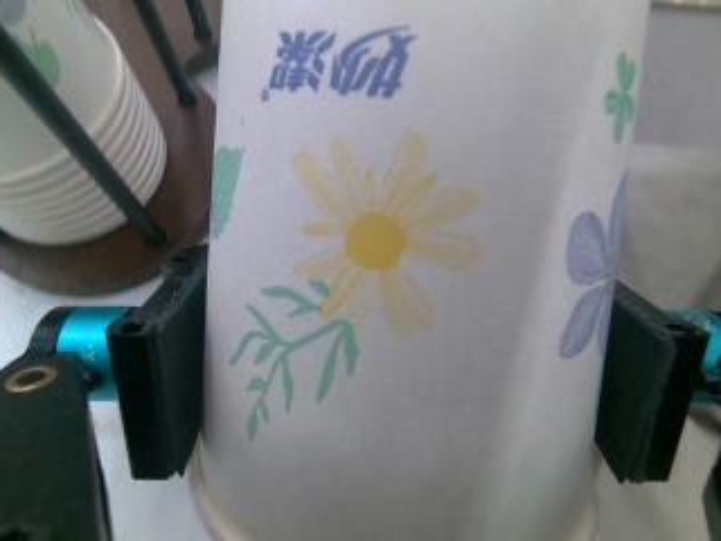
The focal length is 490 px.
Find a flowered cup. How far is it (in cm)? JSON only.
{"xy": [390, 237], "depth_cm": 4.7}
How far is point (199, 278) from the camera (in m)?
0.073
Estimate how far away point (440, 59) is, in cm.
4.2
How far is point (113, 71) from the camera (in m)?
0.153
